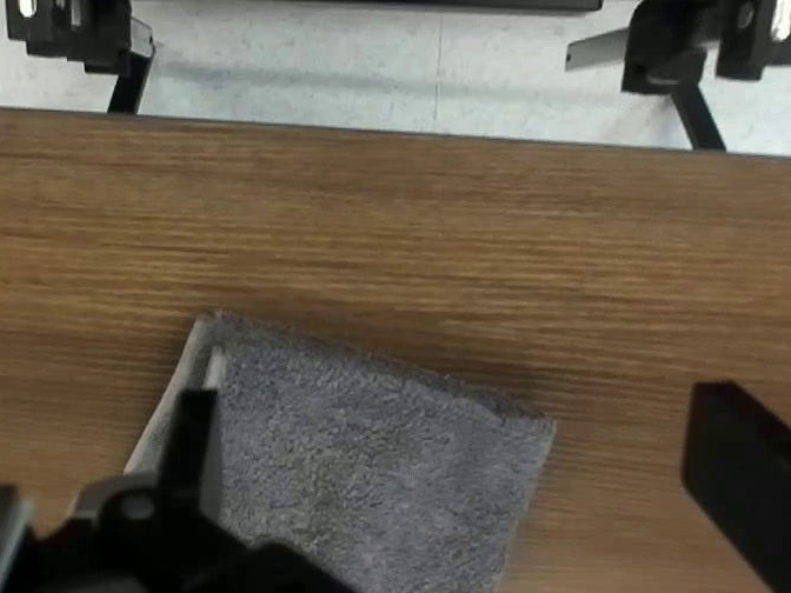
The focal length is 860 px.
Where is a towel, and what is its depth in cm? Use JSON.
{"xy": [370, 460], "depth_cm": 38.6}
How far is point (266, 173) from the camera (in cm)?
39.1
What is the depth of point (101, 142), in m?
0.39
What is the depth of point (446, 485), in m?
0.39
